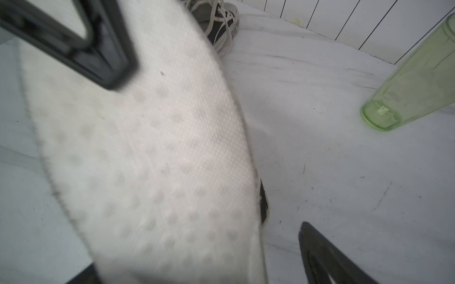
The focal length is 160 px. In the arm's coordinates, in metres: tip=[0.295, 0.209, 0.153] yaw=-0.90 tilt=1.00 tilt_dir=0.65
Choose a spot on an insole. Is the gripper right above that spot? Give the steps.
Insole: pixel (147, 147)
Spot straight below the gripper: (219, 238)
Error right in the picture ≈ -0.030 m
Error up in the picture ≈ 0.024 m
Picture right, in the arm's axes = (cos(yaw), sin(yaw)) = (cos(-0.90), sin(-0.90)) = (0.622, -0.783)
Picture up, in the arm's axes = (-sin(yaw), cos(yaw)) = (0.783, 0.622)
Move = error right × picture right + error up × picture up = -0.030 × (0.622, -0.783) + 0.024 × (0.783, 0.622) = (0.000, 0.038) m
Goal = tip + move = (0.295, 0.209) + (0.000, 0.038) = (0.295, 0.247) m
Length of the move = √(0.000² + 0.038²) = 0.038 m
Lined up (within 0.02 m)? 0.038 ≥ 0.02, so no
